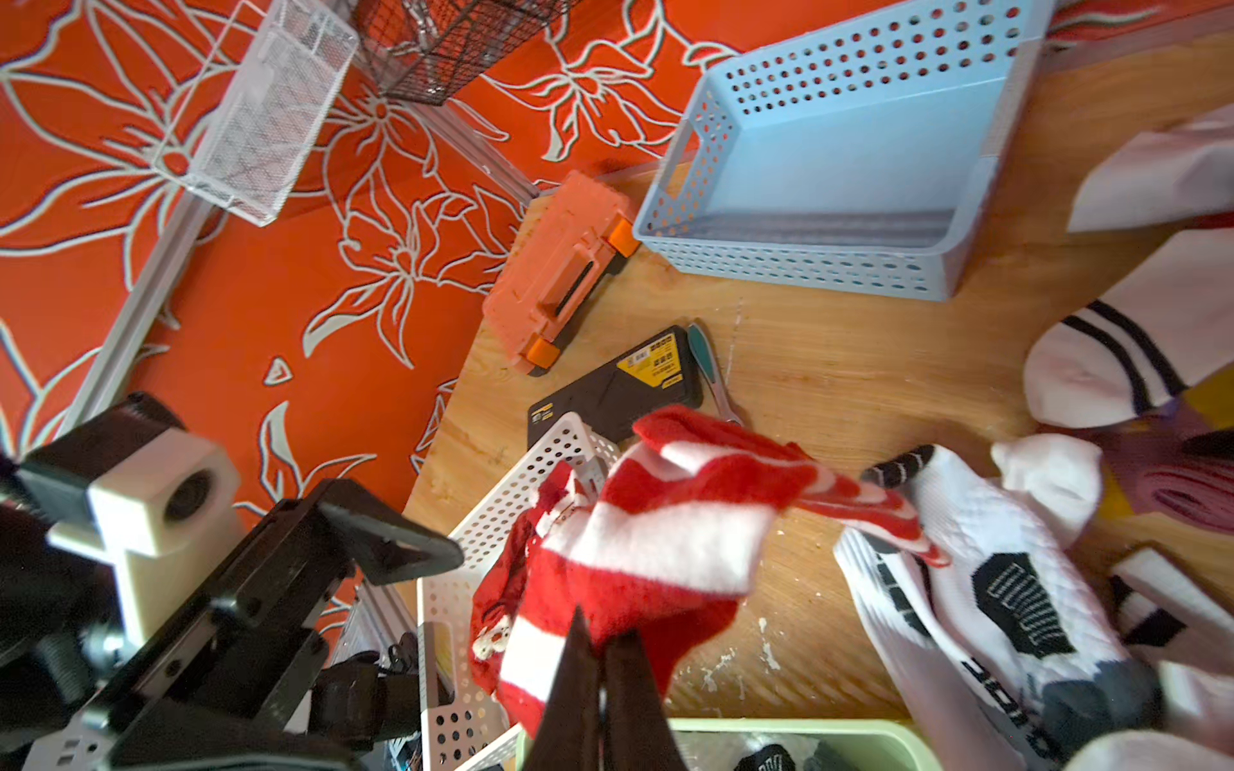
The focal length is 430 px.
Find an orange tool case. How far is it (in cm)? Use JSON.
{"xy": [580, 242], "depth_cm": 59.6}
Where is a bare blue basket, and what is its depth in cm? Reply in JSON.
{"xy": [850, 126], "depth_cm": 43.9}
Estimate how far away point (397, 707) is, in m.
0.521
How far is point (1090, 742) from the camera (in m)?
0.204
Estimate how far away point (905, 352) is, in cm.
33.8
